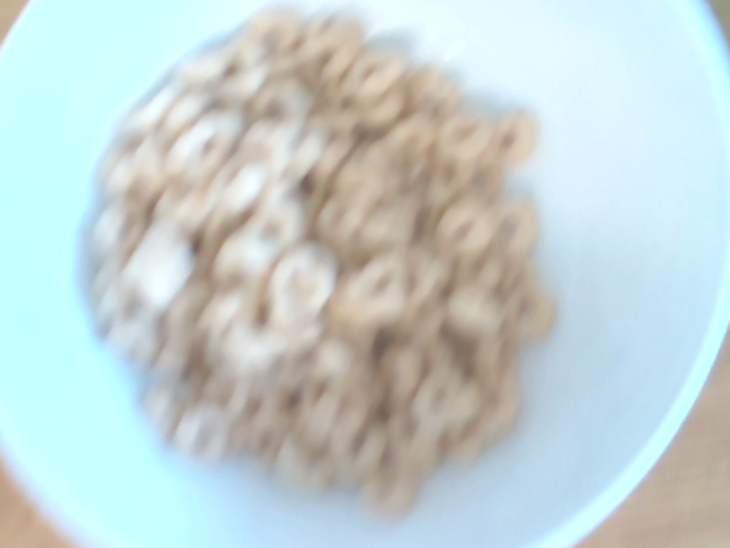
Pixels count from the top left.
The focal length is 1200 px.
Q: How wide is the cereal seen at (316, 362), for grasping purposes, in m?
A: 0.108m
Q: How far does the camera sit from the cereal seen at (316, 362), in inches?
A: 10.6in
